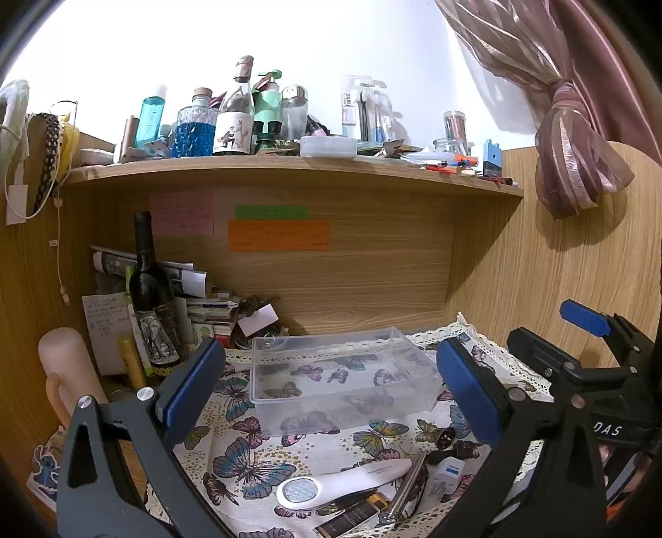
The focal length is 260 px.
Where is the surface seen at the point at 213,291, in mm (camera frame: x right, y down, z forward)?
(-226, 48, 453)

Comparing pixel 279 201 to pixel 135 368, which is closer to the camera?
pixel 135 368

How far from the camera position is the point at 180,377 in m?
0.075

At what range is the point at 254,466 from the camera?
0.224 m

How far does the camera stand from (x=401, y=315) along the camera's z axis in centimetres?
60.9

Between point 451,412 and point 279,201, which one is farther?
point 279,201

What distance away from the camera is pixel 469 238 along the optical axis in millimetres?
534

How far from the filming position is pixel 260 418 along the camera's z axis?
26.3 cm

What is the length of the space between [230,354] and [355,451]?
0.888 ft

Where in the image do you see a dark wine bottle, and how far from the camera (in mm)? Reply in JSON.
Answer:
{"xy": [151, 298], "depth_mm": 287}

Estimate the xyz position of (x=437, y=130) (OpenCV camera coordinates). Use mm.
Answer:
(275, -352, 549)

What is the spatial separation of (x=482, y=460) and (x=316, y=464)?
0.213 metres

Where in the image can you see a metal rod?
(403,486)

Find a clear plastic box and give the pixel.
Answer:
(343,380)

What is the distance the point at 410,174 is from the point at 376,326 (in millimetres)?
393

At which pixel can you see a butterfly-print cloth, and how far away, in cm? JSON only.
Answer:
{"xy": [248, 459], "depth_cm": 23.1}

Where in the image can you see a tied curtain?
[575,165]

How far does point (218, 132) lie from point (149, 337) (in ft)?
0.980

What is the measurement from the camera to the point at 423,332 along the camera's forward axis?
21.91 inches

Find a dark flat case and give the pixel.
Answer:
(352, 515)

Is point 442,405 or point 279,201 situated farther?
point 279,201

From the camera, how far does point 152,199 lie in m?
0.414

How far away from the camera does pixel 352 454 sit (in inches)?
10.06
